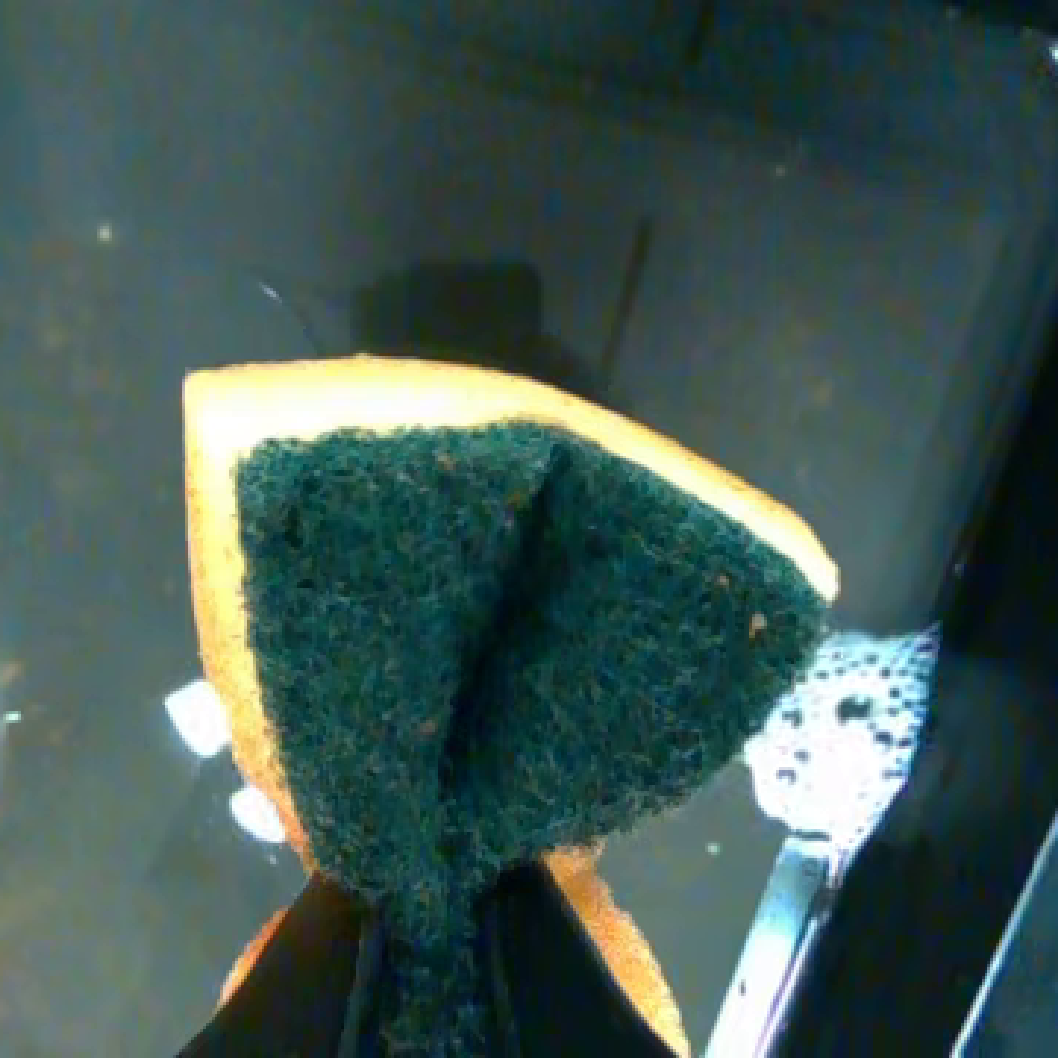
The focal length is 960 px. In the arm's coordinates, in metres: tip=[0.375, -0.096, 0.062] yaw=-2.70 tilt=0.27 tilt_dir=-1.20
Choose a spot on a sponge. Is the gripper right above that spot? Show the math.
Sponge: at (509, 601)
Spot straight below the gripper: (419, 867)
Error right in the picture ≈ 0.008 m
Error up in the picture ≈ 0.029 m
Picture right, in the arm's axes = (cos(yaw), sin(yaw)) = (cos(-2.70), sin(-2.70)) = (-0.904, -0.427)
Picture up, in the arm's axes = (-sin(yaw), cos(yaw)) = (0.427, -0.904)
Move = error right × picture right + error up × picture up = 0.008 × (-0.904, -0.427) + 0.029 × (0.427, -0.904) = (0.005, -0.030) m
Goal = tip + move = (0.375, -0.096) + (0.005, -0.030) = (0.380, -0.126) m
Length of the move = √(0.005² + (-0.030)²) = 0.030 m
Lined up (within 0.02 m)? 0.030 ≥ 0.02, so no
